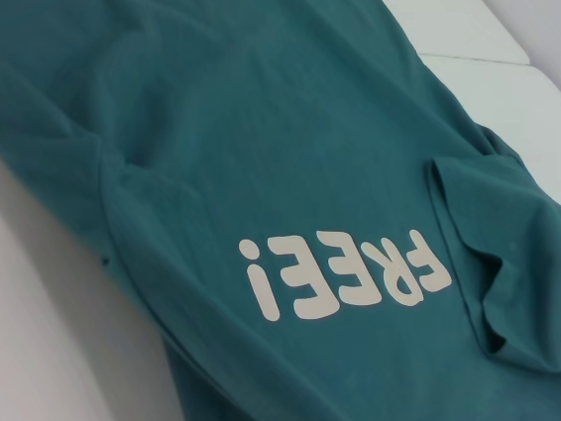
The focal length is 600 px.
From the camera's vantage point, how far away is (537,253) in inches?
18.03

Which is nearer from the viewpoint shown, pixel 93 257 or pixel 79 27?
pixel 93 257

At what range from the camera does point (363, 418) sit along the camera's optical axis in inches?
12.14

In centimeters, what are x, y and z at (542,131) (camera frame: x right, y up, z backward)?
(30.0, 9.1, -70.9)

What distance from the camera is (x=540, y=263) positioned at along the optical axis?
17.86 inches

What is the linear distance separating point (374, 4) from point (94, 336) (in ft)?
1.672

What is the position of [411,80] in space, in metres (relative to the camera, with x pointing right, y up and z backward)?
(0.126, 0.124, -0.587)

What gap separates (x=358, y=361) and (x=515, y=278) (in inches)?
6.96

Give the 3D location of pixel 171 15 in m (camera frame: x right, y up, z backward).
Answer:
(-0.078, 0.141, -0.440)

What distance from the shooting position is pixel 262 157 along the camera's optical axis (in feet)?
1.300

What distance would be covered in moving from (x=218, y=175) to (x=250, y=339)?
0.418 ft

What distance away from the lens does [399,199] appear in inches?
17.78

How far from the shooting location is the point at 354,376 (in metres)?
0.322

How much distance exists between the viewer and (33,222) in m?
0.279

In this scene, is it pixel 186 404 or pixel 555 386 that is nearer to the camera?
pixel 186 404

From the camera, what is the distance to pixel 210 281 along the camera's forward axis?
30.8cm

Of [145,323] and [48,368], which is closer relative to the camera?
[48,368]

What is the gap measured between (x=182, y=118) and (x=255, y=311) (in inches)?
5.34

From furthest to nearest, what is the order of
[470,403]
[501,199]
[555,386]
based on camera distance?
[501,199]
[555,386]
[470,403]

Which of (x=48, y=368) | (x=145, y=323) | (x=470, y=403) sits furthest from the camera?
(x=470, y=403)

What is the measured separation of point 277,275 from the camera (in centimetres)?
33.7

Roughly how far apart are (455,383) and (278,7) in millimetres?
346

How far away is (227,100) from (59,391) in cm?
23.3
